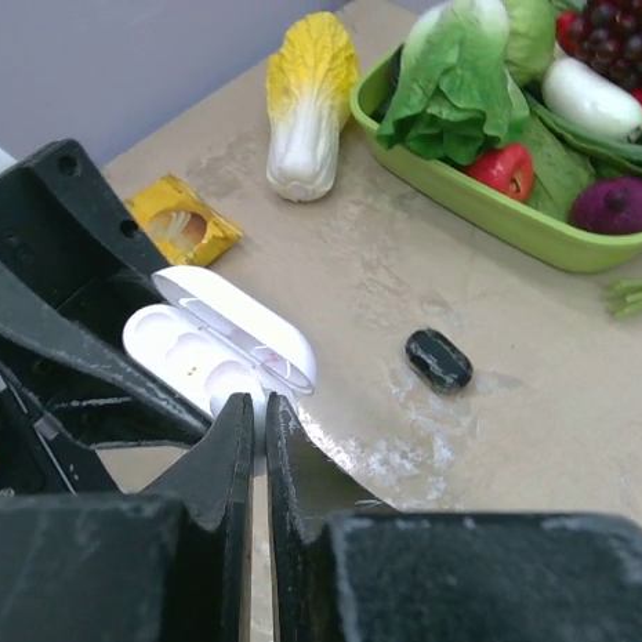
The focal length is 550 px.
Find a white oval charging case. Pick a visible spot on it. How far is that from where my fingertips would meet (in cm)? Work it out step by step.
Where the fingertips would meet: pixel (261, 405), depth ≈ 14.9 cm
White oval charging case: pixel (214, 344), depth ≈ 18.1 cm
Ahead = object depth - fingertip depth = 18.1 - 14.9 = 3.2 cm
Right of the fingertips ≈ -1.6 cm
Down from the fingertips ≈ -1.6 cm
Straight-line distance = sqrt(ahead^2 + right^2 + down^2) = sqrt(3.2^2 + (-1.6)^2 + (-1.6)^2) = 3.9 cm
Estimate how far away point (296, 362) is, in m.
0.163
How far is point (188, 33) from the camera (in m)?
0.730
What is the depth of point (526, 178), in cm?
52.8
